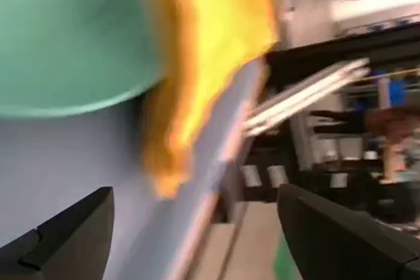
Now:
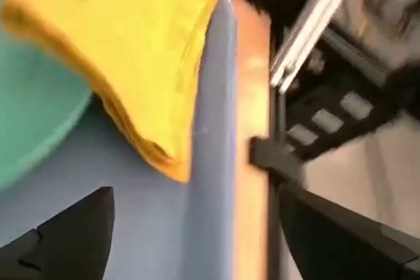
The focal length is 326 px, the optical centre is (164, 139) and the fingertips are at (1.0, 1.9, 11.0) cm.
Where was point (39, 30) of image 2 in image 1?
out of view
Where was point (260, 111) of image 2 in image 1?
[235, 141]
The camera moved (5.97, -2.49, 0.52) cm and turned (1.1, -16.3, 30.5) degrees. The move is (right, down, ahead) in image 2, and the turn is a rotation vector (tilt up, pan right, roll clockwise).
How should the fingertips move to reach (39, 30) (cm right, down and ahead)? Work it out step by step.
Match in image 1: out of view, so can't triangulate
Depth by eye ≈ 12.8 cm
Right of the camera = (x − centre x) × depth / focal length = (39 − 164) × 12.8 / 326 = -4.9 cm
Down from the camera = (y − centre y) × depth / focal length = (30 − 139) × 12.8 / 326 = -4.3 cm
Offset = (right, down, depth) − fingertips = (-4.9, -4.3, 12.8) − (1.0, 1.9, 11.0) = (-5.9, -6.2, 1.8) cm
Between the fingers? no
